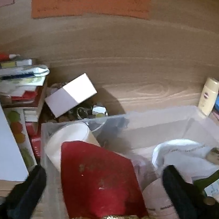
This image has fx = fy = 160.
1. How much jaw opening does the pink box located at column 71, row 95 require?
Roughly 3.5 cm.
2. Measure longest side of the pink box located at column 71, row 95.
around 7.0 cm
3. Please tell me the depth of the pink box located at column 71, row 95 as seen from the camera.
The pink box located at column 71, row 95 sits about 22.9 cm away.
